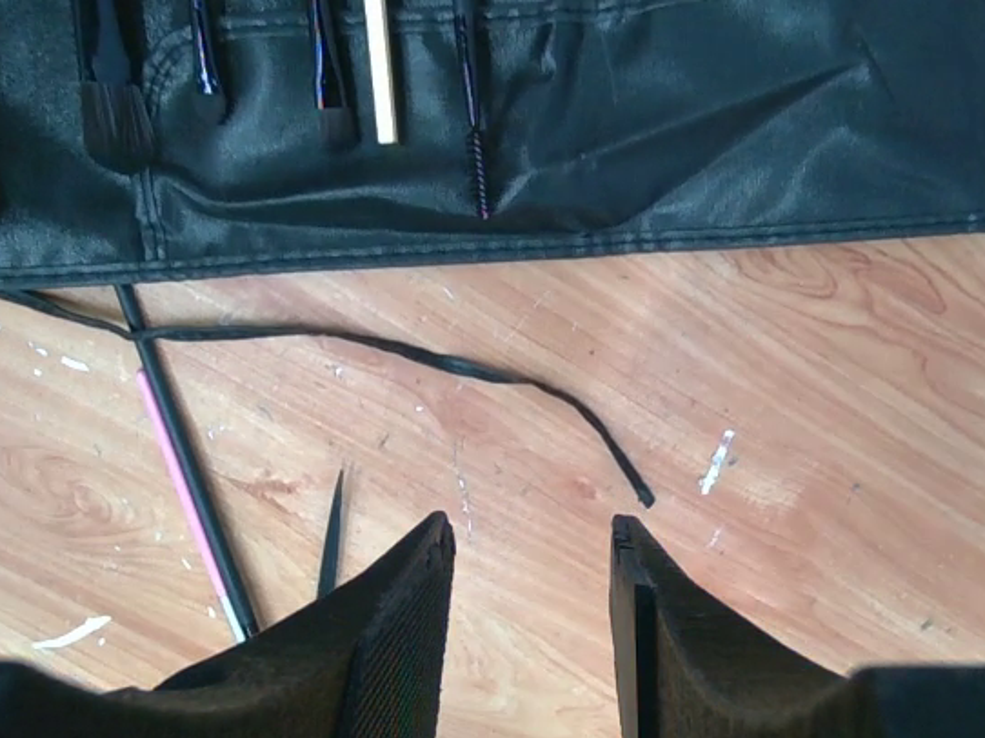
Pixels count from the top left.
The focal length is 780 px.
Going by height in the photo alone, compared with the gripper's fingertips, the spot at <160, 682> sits lower.
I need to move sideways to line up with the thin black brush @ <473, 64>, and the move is 2.2 cm left.
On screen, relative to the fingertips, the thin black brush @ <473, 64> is higher.
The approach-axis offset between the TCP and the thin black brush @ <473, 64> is 14.8 cm.
